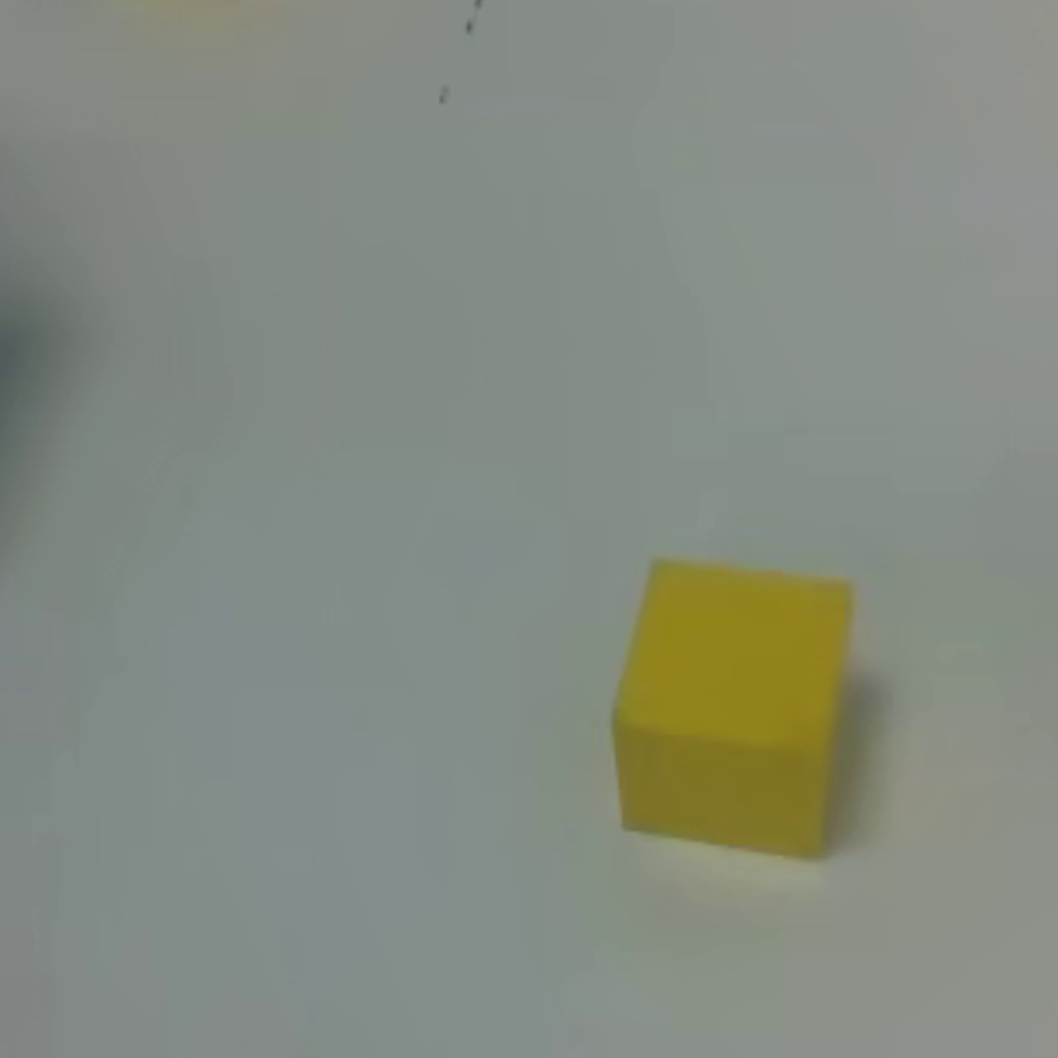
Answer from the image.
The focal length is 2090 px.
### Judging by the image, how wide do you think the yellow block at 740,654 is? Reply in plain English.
The breadth of the yellow block at 740,654 is about 4.0 centimeters.

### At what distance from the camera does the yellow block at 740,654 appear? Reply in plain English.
The distance from the camera to the yellow block at 740,654 is 39.2 centimeters.

